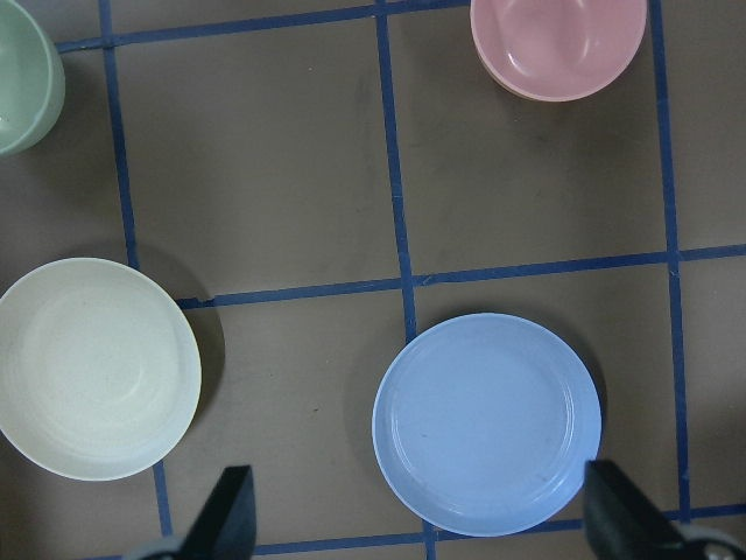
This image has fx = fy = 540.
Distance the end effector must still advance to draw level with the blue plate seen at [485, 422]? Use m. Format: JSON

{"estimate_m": 0.324}

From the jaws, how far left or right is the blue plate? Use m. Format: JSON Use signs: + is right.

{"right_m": 0.087}

